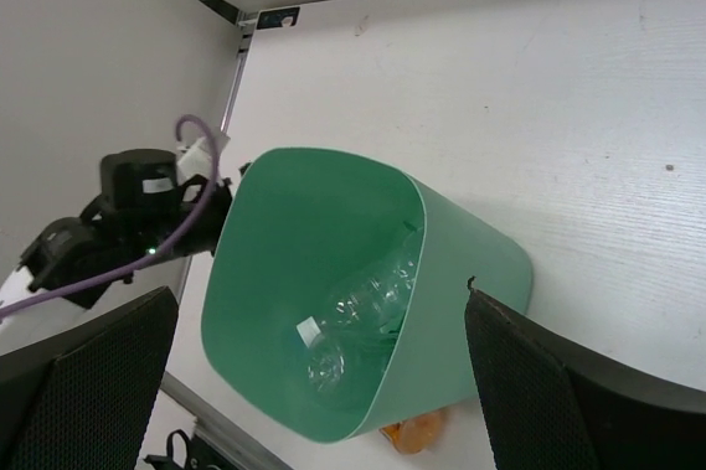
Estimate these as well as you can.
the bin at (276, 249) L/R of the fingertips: Left
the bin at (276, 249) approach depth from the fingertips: 22 cm
